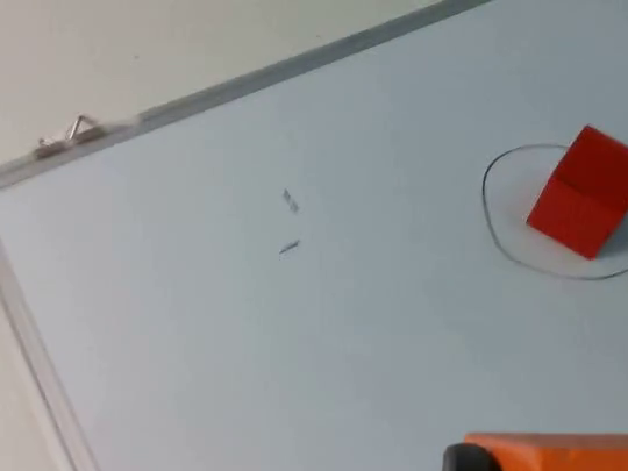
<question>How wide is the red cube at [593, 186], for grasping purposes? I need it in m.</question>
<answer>About 0.049 meters.</answer>
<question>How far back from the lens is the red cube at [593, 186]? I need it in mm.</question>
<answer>About 428 millimeters.</answer>
